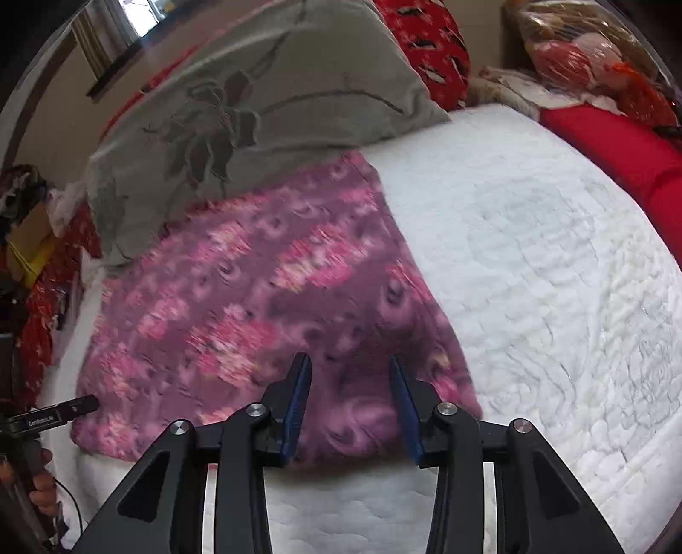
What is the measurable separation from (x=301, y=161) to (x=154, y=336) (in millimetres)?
264

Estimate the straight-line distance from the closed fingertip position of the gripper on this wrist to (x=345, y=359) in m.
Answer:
0.007

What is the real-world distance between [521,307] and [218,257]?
237 millimetres

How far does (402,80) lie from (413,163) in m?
0.133

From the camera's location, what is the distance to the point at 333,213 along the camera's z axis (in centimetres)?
21.0

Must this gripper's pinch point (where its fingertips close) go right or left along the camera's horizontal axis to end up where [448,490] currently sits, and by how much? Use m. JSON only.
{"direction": "right", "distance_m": 0.024}

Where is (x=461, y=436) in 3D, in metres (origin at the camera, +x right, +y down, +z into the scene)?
(0.034, 0.042, 0.063)

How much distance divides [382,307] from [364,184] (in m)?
0.136

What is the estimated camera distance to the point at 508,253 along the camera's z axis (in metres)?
0.159

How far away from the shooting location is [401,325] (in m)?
0.136

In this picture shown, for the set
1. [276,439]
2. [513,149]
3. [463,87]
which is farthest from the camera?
[463,87]

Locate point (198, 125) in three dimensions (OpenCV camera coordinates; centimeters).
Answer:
(-20.0, -22.7, 26.4)

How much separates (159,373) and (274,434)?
0.505 ft

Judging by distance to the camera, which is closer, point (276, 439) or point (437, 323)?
point (276, 439)

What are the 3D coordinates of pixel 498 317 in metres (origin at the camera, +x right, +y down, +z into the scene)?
(0.094, 0.016, 0.141)

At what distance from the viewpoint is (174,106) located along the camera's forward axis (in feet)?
0.808

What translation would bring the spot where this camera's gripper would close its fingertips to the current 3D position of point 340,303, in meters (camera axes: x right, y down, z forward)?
(-0.004, -0.029, 0.026)

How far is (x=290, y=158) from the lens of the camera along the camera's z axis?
0.299 metres

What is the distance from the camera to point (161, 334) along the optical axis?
17.8 centimetres

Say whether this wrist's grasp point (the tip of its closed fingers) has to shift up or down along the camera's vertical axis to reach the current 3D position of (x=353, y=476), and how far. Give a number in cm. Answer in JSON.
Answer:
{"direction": "down", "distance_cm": 6.3}

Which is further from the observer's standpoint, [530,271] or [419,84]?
[419,84]

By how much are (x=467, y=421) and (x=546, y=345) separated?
0.096 m

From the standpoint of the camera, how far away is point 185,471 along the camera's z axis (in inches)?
1.94

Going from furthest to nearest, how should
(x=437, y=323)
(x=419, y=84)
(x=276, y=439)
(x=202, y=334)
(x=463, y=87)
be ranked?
(x=463, y=87) > (x=419, y=84) > (x=202, y=334) > (x=437, y=323) > (x=276, y=439)

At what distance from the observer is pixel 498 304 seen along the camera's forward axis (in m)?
0.144

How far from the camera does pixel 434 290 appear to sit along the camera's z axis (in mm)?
166
